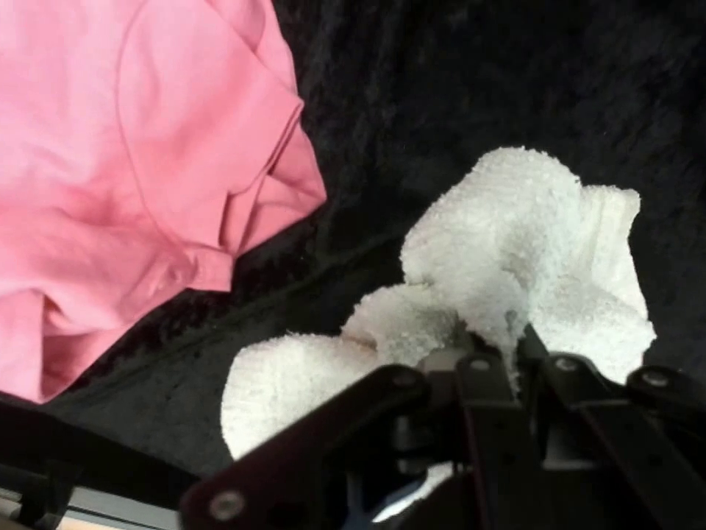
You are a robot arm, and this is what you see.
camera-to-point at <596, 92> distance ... 272 mm
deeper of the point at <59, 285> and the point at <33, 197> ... the point at <33, 197>
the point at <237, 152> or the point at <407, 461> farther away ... the point at <237, 152>
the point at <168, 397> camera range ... 302 mm
